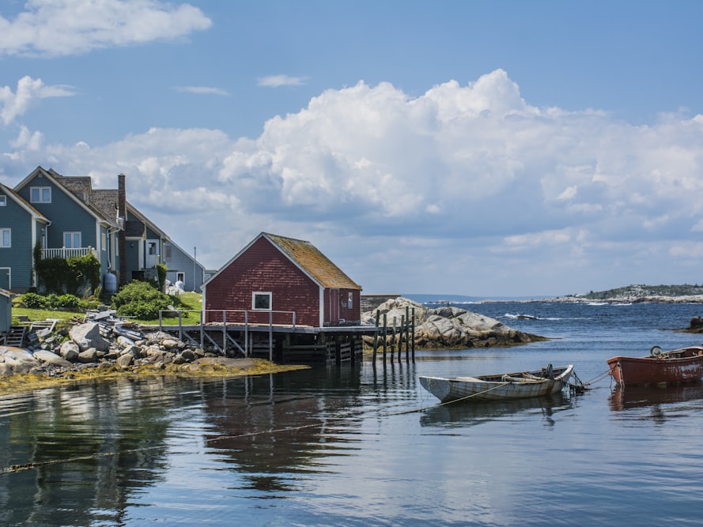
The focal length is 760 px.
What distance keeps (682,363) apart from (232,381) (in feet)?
69.6

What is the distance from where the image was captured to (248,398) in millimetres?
30230

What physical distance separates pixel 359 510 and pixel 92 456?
8023mm

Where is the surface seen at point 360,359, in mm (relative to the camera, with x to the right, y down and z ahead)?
(580, 6403, 51038)

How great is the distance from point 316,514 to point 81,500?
473 centimetres

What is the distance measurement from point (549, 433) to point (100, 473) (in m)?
12.8

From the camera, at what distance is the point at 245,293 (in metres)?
45.4

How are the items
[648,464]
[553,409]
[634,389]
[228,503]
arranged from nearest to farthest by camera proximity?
[228,503], [648,464], [553,409], [634,389]

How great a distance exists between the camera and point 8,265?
50924mm

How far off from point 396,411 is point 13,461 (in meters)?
13.6

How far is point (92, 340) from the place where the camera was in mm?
39757

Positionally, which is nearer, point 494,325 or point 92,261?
point 92,261

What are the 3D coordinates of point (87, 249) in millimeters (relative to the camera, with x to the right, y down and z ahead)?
(-18275, -982, 52622)

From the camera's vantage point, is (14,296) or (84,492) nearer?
(84,492)

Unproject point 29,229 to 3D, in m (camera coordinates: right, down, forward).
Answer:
(-21.61, -2.28, 51.03)

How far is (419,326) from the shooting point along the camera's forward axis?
66.9 metres

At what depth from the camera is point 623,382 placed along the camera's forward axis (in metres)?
34.4

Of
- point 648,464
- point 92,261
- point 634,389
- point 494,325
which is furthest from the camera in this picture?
point 494,325

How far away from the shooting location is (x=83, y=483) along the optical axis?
1622 cm

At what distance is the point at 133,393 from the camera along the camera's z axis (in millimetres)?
31608

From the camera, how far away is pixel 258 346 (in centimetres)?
4489

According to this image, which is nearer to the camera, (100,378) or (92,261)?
(100,378)

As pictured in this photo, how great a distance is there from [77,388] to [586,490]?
79.0 feet
